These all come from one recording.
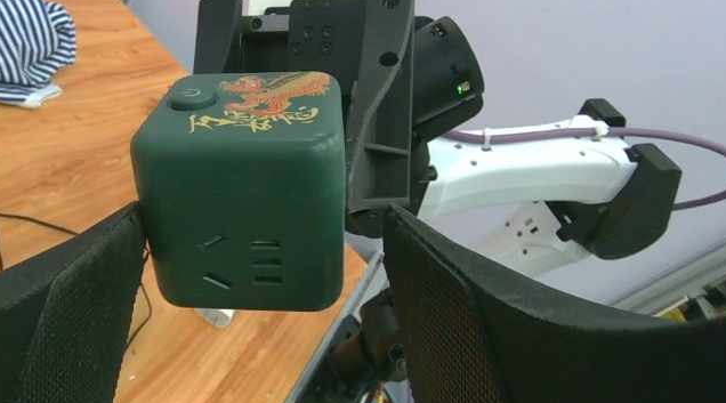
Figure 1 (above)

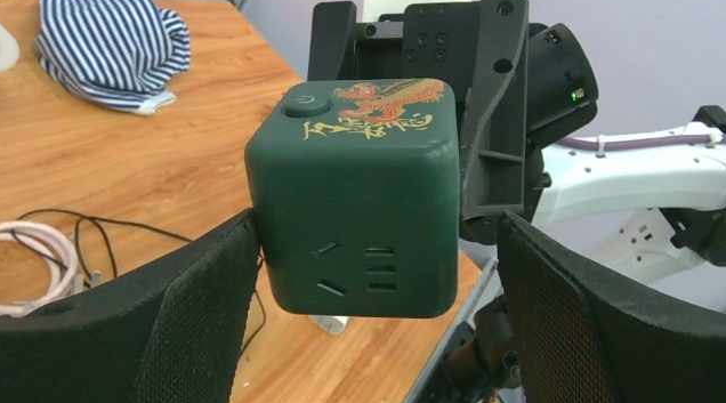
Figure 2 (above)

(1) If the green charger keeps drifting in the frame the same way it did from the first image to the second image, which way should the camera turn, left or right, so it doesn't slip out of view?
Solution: right
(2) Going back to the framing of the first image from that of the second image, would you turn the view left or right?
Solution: right
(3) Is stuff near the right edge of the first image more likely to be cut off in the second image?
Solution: yes
